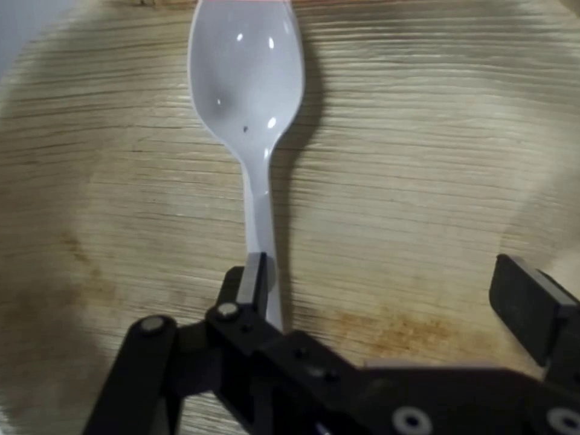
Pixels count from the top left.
Find which of pixel column 341, row 41 and pixel column 35, row 341 lies farther from the camera. Pixel column 35, row 341
Of the light tan wooden plate at pixel column 399, row 180 and pixel column 489, row 377, which sits deeper in the scene? The light tan wooden plate at pixel column 399, row 180
Tell me how far into the scene the white spoon at pixel column 246, row 78 sits, measured from the camera. 0.141 metres
Nearer to camera: pixel column 464, row 86, or pixel column 241, row 222? Pixel column 464, row 86
Less than 0.1 metres from the camera: is that where pixel column 135, row 103 is? Write 1 for yes and 0 for no. 0
